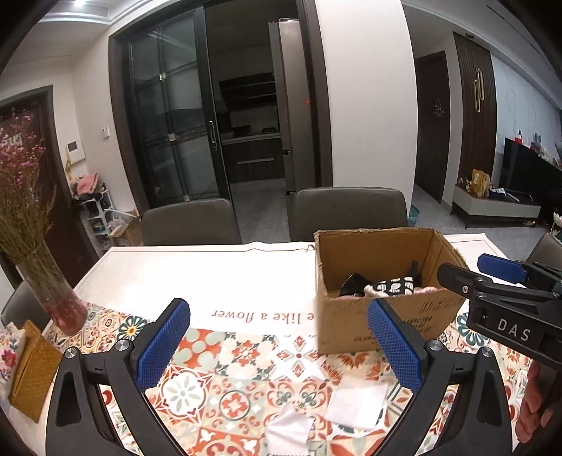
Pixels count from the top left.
1. Is point (x=272, y=67) more distant from the camera than 100 cm?
yes
2. Now find how far point (x=192, y=69) is from point (x=192, y=314). Measure in cm.
roughly 149.7 cm
3. Looking at this photo, is point (x=131, y=94) or point (x=192, y=314) farther from where the picture was taken?
point (x=131, y=94)
4. Compute the depth difference, point (x=192, y=69) minus point (x=203, y=310). Measure in cm.
roughly 61.9 cm
5. how far between point (x=203, y=310) and point (x=131, y=94)
Measure in cm.
roughly 174.2 cm
